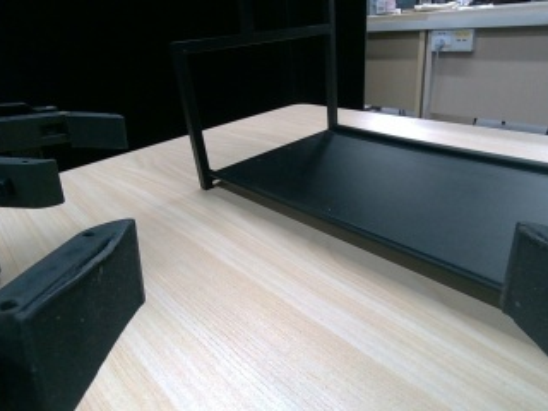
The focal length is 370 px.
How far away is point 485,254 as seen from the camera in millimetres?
242

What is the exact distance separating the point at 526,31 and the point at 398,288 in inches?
61.86

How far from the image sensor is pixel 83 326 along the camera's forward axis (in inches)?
2.82

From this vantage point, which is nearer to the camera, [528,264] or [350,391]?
[528,264]

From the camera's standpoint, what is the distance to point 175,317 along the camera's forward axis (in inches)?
9.00

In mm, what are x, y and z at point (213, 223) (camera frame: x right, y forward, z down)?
(-53, 329, 16)

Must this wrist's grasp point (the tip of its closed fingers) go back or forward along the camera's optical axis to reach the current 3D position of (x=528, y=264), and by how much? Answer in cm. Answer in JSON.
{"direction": "back", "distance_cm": 3.4}

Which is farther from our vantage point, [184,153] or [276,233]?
[184,153]

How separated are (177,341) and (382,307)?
0.394 ft

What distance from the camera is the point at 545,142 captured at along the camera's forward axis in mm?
446

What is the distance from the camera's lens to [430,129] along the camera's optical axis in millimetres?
527

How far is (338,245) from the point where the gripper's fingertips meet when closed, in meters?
0.172

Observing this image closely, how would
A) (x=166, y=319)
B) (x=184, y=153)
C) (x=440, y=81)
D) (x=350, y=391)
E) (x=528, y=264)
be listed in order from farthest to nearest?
(x=440, y=81)
(x=184, y=153)
(x=166, y=319)
(x=350, y=391)
(x=528, y=264)

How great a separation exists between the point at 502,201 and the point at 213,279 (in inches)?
9.41

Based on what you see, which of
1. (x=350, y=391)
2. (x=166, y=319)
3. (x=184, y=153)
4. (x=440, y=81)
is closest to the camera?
(x=350, y=391)

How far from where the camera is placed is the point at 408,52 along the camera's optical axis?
1661 mm

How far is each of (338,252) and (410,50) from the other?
166.1 centimetres

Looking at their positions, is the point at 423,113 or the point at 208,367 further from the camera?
the point at 423,113

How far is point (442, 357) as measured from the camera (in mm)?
183

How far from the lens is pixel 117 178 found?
0.444 meters

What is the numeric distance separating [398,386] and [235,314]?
0.100 m

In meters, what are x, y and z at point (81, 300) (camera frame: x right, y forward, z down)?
(-0.036, 0.071, 0.018)

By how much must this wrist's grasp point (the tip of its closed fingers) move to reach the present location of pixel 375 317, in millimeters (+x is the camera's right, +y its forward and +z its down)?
(46, 99, 57)

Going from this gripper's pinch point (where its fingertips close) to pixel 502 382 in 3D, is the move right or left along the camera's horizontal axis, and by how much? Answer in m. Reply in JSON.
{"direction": "right", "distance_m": 0.094}

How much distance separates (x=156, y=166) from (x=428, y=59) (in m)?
1.545

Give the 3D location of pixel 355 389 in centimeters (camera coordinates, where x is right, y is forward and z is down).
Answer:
(3.9, 17.4, 8.7)

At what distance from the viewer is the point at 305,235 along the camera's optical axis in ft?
0.968
